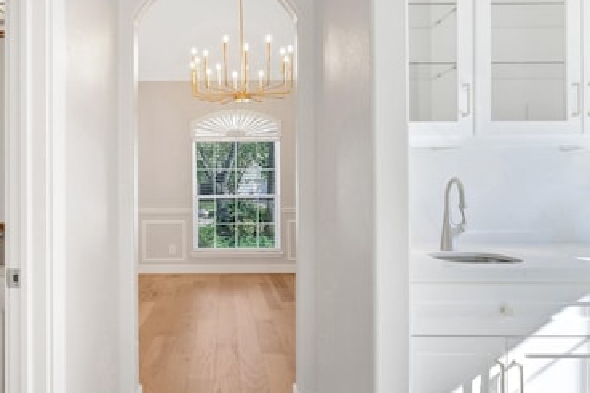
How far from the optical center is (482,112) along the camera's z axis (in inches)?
96.3

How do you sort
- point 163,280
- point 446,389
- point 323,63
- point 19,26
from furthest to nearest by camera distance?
point 163,280
point 323,63
point 446,389
point 19,26

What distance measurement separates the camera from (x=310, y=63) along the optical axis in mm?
2832

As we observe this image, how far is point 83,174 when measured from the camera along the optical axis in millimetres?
2020

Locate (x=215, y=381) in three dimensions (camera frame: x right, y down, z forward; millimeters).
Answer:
(-503, 1151, 3366)

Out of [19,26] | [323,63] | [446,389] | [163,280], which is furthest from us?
[163,280]

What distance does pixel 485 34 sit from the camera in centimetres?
243

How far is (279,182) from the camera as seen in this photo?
7.58m

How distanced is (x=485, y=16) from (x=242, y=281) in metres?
5.00

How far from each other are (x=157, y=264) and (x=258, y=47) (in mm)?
3168

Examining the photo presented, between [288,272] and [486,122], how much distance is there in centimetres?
525

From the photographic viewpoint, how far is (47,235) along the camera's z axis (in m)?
1.63

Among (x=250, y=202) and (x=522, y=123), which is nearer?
(x=522, y=123)

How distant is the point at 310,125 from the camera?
284cm

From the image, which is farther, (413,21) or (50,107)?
(413,21)

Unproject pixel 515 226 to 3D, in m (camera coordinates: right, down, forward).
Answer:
(1.06, 0.14, 2.84)

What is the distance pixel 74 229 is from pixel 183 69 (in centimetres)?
558

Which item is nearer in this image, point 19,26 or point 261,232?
point 19,26

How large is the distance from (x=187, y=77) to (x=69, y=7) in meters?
5.55

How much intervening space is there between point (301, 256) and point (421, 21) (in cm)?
125

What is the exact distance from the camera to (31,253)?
62.9 inches

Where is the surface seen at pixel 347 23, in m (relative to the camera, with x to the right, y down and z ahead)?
(0.19, -0.66, 2.11)

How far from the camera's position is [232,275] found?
7250mm
